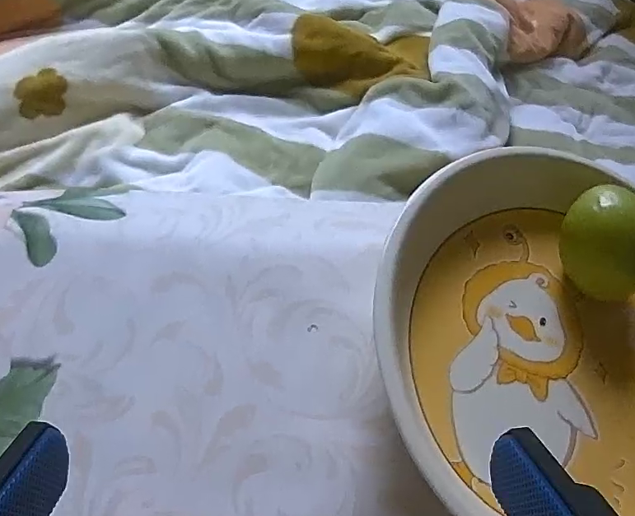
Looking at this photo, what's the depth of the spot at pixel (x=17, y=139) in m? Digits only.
0.488
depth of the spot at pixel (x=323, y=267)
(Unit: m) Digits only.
0.227
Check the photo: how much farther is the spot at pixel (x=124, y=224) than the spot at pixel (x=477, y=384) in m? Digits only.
0.035
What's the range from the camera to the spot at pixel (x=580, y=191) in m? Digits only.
0.240
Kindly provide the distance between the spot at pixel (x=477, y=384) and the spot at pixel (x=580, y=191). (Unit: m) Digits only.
0.121
